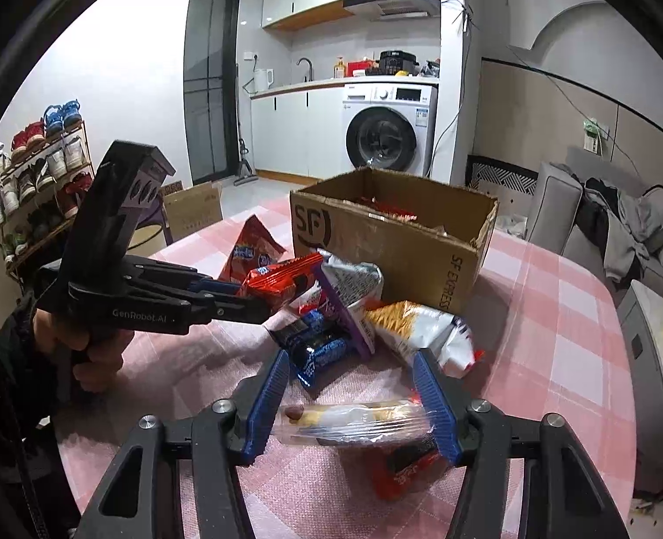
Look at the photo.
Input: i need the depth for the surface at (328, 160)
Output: 2.18 m
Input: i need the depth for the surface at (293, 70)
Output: 2.41 m
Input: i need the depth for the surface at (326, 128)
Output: 2.03 m
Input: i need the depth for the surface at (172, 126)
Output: 1.42 m
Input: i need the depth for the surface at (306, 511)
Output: 0.13 m
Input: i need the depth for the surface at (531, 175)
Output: 1.56 m
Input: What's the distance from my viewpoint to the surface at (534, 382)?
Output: 0.20 m
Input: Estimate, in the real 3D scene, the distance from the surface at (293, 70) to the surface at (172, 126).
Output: 1.73 m
